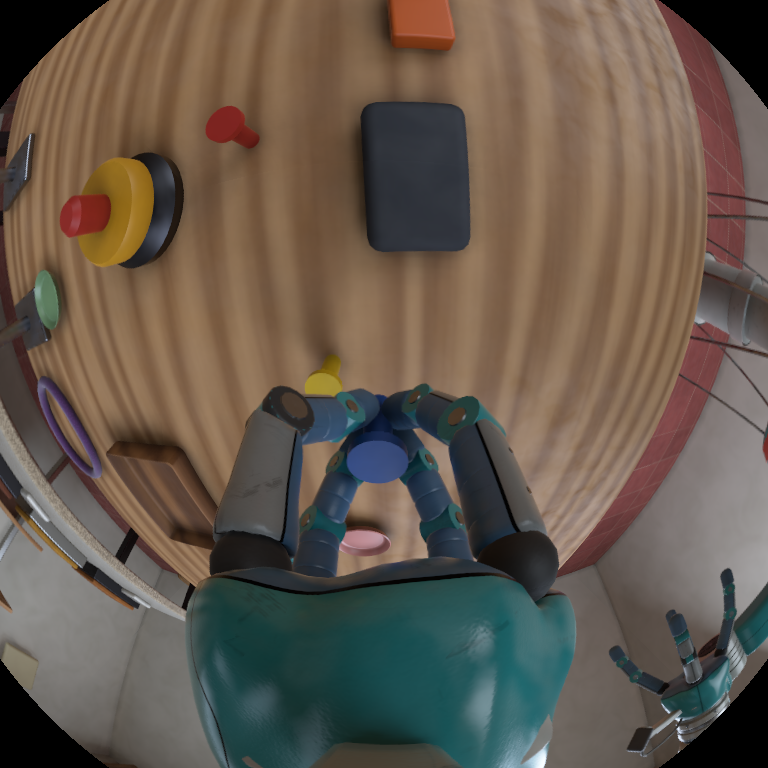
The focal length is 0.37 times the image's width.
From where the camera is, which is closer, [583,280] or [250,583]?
[250,583]

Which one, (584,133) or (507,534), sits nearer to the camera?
(507,534)

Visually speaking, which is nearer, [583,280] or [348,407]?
[348,407]

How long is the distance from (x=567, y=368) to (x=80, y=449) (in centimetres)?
64.6

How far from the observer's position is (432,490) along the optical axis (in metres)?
0.10

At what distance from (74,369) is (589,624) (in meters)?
4.12

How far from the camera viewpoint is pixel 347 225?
0.496 ft

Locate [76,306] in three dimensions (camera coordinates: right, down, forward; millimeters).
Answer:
(-310, -78, 157)

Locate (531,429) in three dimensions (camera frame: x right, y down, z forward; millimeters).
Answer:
(131, 41, 228)

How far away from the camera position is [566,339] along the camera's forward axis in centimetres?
18.7

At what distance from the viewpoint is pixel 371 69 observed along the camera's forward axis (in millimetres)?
97

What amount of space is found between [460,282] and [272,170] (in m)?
0.14

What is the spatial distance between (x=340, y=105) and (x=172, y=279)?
16.5cm

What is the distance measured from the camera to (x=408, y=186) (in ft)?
0.41

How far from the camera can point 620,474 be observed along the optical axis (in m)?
0.28

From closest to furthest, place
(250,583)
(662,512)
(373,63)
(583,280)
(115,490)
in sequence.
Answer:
(250,583)
(373,63)
(583,280)
(115,490)
(662,512)

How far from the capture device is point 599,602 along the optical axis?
6.384 feet

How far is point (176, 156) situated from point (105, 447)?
1.199 ft

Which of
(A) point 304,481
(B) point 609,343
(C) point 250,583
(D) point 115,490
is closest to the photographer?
(C) point 250,583

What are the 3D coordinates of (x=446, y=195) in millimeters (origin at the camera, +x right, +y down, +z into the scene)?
(34, -101, 127)

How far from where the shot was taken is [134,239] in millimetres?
112

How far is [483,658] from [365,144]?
0.19 m

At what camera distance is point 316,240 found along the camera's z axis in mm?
155
